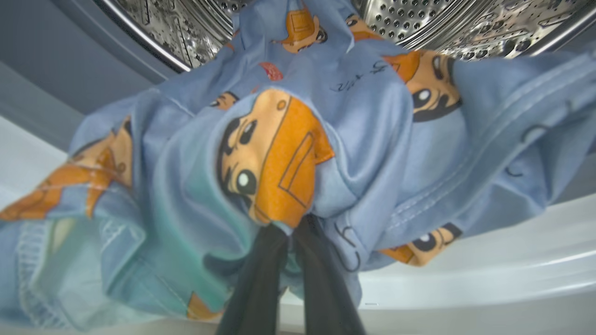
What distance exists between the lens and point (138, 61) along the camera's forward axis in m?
0.138

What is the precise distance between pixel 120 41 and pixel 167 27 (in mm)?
222

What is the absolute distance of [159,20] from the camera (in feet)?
0.986

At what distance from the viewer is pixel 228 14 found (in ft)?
1.266

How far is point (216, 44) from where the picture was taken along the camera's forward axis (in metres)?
0.378

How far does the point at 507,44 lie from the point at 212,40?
0.411 meters

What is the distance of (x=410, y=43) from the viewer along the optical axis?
379mm

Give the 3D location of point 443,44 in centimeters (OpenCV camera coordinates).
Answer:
(23.0, -18.3, 35.1)

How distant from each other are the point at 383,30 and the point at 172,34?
0.328 metres

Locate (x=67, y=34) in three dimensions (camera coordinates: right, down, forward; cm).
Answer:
(-11.8, -6.6, 11.1)

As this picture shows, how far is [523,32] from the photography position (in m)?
0.246

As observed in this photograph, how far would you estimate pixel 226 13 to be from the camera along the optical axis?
1.275ft

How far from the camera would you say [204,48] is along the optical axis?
35.3 centimetres

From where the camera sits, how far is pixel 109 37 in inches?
5.03

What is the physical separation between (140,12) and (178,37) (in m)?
0.052

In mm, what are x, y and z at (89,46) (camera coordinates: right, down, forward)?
(-111, -62, 118)
